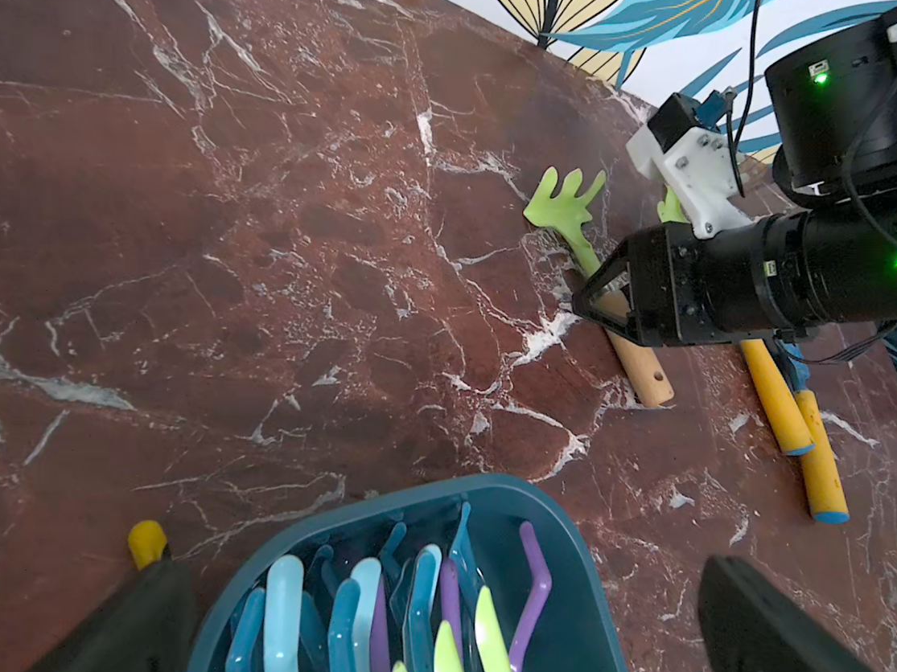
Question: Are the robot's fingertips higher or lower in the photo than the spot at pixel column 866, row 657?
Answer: higher

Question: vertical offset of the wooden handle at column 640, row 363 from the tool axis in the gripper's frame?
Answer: 13.6 cm down

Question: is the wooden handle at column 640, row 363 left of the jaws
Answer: no

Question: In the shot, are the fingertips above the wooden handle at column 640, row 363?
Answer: no

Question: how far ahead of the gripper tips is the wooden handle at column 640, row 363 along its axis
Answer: 25.3 cm

